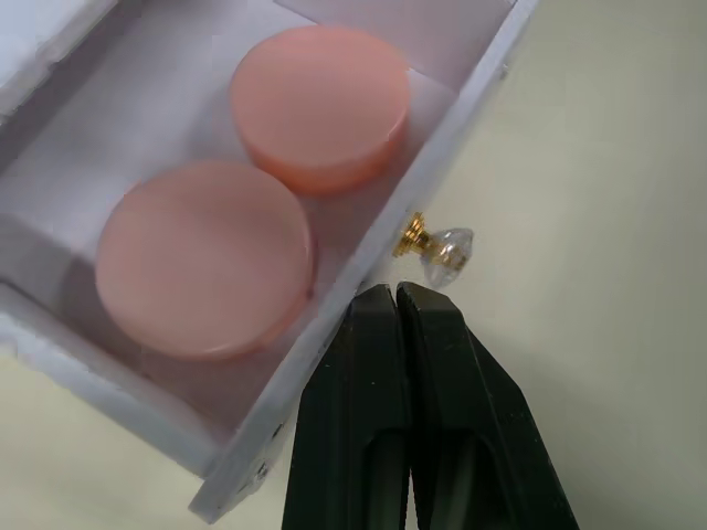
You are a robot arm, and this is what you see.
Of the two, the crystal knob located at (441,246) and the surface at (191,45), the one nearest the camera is the crystal knob located at (441,246).
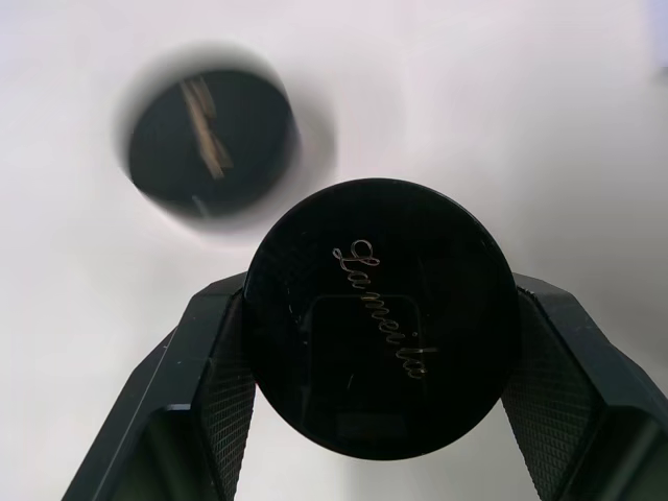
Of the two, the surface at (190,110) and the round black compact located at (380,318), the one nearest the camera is the round black compact located at (380,318).
